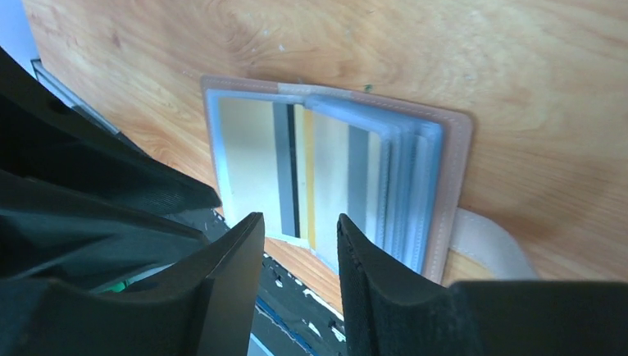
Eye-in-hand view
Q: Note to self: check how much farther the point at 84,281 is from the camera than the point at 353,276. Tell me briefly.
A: About 69 mm.
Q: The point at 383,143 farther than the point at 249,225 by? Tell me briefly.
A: 20 mm farther.
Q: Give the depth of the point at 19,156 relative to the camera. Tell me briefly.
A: Estimated at 151 mm.
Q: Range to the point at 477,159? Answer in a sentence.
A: It's roughly 139 mm from the lens.
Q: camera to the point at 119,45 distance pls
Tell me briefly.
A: Approximately 340 mm.
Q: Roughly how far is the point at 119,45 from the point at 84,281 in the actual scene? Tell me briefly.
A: Best guess: 269 mm.
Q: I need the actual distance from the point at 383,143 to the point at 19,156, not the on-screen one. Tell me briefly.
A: Approximately 157 mm.
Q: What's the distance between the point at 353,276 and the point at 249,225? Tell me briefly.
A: ~51 mm
